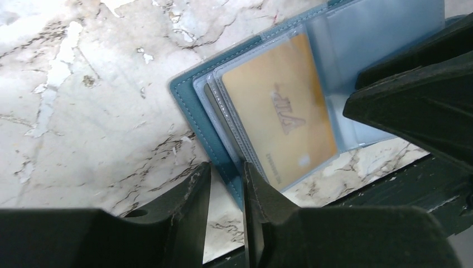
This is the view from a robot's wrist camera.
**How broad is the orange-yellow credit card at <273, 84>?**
Roughly 55 mm

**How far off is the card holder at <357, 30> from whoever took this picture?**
Roughly 137 mm

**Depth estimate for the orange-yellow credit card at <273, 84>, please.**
Roughly 140 mm

